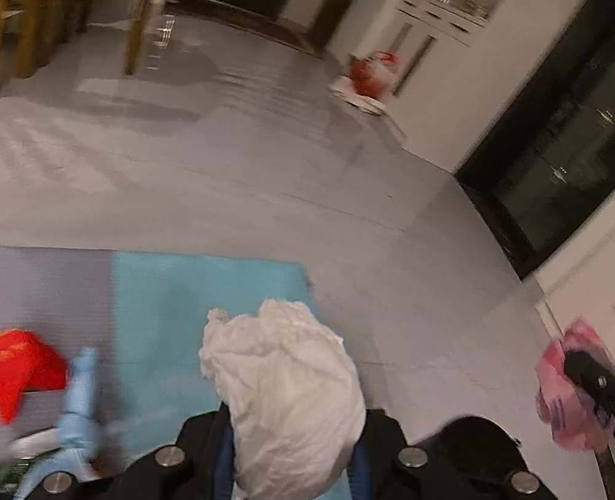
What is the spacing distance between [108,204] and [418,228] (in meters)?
1.190

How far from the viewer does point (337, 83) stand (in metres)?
2.536

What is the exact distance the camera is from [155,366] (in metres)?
0.319

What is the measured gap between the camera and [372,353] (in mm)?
931

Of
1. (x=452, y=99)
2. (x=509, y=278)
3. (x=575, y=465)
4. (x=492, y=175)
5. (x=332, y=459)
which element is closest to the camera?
(x=332, y=459)

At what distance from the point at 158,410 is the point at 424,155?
2344 millimetres

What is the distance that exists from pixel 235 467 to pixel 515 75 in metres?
2.522

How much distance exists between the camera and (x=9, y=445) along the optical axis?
0.200m

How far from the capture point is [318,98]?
2.216 meters

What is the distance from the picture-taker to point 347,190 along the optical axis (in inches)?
58.33

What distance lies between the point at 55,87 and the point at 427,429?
5.579 feet

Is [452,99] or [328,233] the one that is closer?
[328,233]

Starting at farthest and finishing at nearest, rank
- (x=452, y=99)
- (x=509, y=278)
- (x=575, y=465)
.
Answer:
(x=452, y=99)
(x=509, y=278)
(x=575, y=465)

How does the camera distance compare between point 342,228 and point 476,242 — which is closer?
point 342,228

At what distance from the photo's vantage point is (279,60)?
2.524 m

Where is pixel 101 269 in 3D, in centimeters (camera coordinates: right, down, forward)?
(-21.7, 1.6, 36.0)

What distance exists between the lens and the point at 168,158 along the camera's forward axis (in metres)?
1.108

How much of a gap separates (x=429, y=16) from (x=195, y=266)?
8.486 feet

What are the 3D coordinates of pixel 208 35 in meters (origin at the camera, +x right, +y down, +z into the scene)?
(-0.681, -1.561, 2.345)

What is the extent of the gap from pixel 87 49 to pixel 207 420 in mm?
2052

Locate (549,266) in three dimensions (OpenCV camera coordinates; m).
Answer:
(1.247, 0.051, 1.664)

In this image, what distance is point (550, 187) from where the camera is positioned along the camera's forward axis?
199.4 cm
